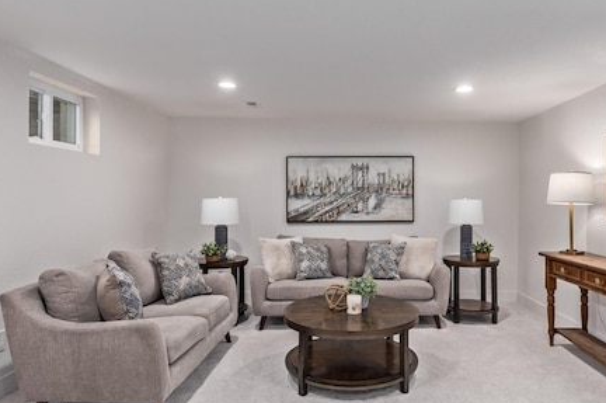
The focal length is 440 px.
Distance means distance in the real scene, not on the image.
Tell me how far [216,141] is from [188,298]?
8.08ft

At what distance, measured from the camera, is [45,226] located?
3.59 m

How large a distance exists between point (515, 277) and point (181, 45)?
15.9 ft

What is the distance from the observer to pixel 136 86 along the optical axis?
424 cm

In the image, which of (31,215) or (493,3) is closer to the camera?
(493,3)

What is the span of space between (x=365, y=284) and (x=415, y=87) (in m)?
1.85

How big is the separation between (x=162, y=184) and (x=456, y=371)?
4.04 meters

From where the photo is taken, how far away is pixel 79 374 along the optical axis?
8.86 ft

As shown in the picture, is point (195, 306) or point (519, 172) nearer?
point (195, 306)

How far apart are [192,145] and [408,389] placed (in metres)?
4.05

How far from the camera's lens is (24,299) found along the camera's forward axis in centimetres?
280

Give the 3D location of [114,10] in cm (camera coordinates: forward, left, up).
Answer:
(254, 102, 105)

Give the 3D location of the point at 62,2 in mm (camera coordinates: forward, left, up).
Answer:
(2474, 1254, 1053)

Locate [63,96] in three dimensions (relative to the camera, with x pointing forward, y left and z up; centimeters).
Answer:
(403, 202, 91)

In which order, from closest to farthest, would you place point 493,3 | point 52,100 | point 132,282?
point 493,3, point 132,282, point 52,100

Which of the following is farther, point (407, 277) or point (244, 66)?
point (407, 277)

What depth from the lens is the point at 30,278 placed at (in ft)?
11.3

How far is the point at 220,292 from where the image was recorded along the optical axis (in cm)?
415

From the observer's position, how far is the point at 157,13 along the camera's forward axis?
101 inches

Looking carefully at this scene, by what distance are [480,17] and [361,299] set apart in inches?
82.8

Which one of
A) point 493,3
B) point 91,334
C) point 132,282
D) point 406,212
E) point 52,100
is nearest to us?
point 493,3

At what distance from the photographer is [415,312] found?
10.9 feet

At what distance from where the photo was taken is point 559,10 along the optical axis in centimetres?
226
